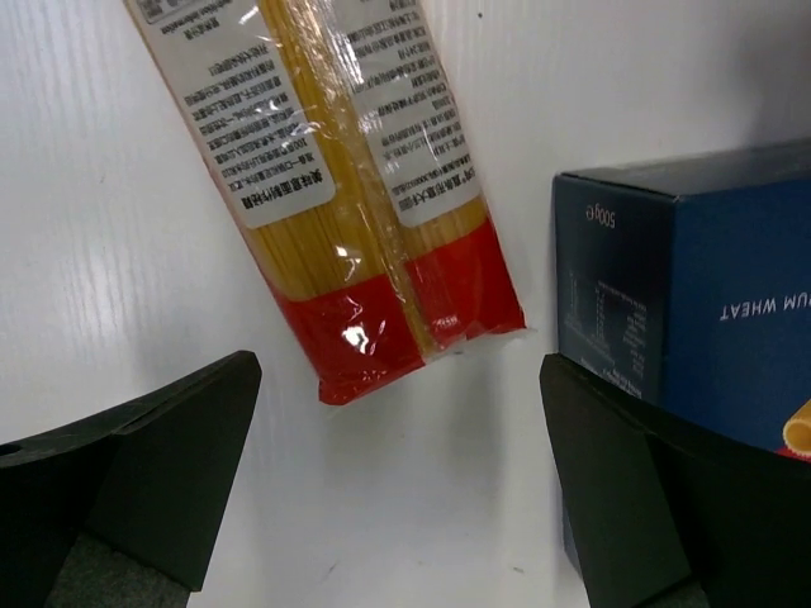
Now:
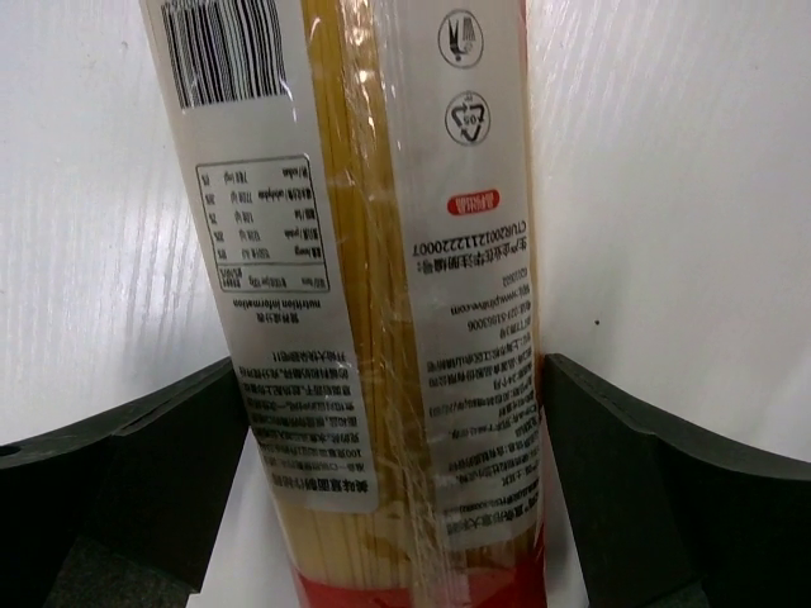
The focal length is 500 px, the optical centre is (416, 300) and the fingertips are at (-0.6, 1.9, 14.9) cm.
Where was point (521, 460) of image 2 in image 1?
[445, 132]
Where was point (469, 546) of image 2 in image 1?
[423, 220]
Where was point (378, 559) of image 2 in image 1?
[350, 252]
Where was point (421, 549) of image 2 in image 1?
[385, 232]
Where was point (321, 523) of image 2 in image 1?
[294, 230]
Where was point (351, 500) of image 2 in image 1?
[313, 194]
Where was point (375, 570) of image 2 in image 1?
[352, 265]
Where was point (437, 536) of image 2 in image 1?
[395, 216]
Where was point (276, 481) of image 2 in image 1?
[247, 205]
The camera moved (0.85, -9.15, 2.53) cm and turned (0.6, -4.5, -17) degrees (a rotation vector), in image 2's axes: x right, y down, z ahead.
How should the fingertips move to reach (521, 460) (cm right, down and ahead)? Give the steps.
In image 1: (445, 132)
Lens distortion: small
Corrected for the turn = (445, 132) rotated by (-0.6, 4.5, 17) degrees = (532, 158)
Parallax in y = 158 - 460 = -302 px
Pixels from centre = 158 - 300 = -142 px
Depth = (focal length × move down - pixels from centre × move ahead) / parallax = (500 × (-9.15) - (-142) × 2.53) / (-302) = (-4575 - (-359.26)) / (-302) = -4215.74 / (-302) = 14.0 cm
Right of the camera = (x - centre x) × depth / focal length = (521 - 416) × 14.0 / 500 = 2.9 cm
Down from the camera = (y - centre y) × depth / focal length = (460 - 300) × 14.0 / 500 = 4.5 cm
From the fingertips = (right, down, depth) - fingertips = (2.9, 4.5, 14.0) - (-0.6, 1.9, 14.9) = (3.5, 2.6, -0.9) cm
Would the fingertips close on that exact spot? maybe
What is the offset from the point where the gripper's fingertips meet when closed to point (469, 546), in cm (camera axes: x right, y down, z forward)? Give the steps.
In image 1: (423, 220)
Lens distortion: small
Corrected for the turn = (423, 220) rotated by (-0.6, 4.5, 17) degrees = (484, 236)
Parallax in y = 236 - 546 = -310 px
Pixels from centre = 236 - 300 = -64 px
Depth = (focal length × move down - pixels from centre × move ahead) / parallax = (500 × (-9.15) - (-64) × 2.53) / (-310) = (-4575 - (-161.92)) / (-310) = -4413.08 / (-310) = 14.2 cm
Right of the camera = (x - centre x) × depth / focal length = (469 - 416) × 14.2 / 500 = 1.5 cm
Down from the camera = (y - centre y) × depth / focal length = (546 - 300) × 14.2 / 500 = 7.0 cm
From the fingertips = (right, down, depth) - fingertips = (1.5, 7.0, 14.2) - (-0.6, 1.9, 14.9) = (2.1, 5.1, -0.7) cm
Would the fingertips close on that exact spot? no
